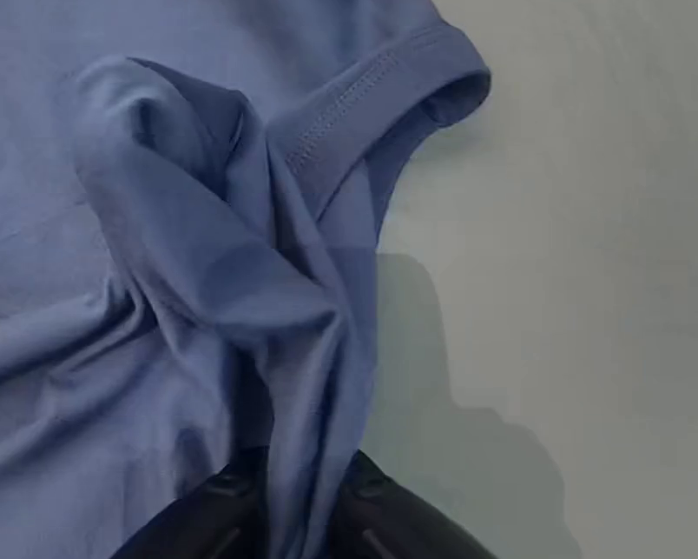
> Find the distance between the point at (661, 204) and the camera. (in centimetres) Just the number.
14.9
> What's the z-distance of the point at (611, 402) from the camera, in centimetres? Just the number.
12.6
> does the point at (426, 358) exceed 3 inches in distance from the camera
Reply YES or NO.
YES
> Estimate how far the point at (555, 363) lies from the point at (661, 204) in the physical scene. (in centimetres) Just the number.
7.2
